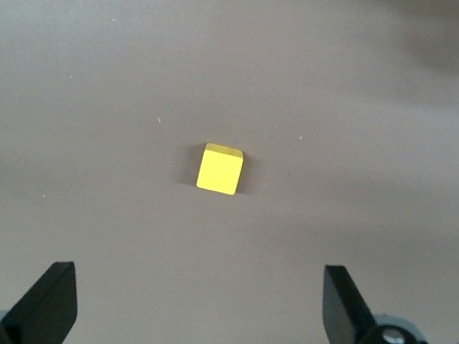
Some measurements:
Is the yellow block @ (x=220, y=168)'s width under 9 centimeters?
Yep

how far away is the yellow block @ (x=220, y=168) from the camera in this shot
Around 53.3 centimeters

